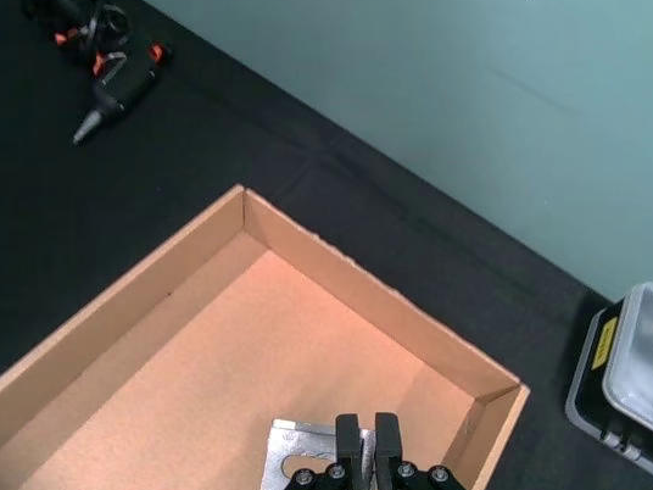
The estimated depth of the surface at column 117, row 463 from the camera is 23.1 centimetres.
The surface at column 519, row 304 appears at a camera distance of 32.9 centimetres.
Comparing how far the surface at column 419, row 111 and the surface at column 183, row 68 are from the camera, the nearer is the surface at column 183, row 68.
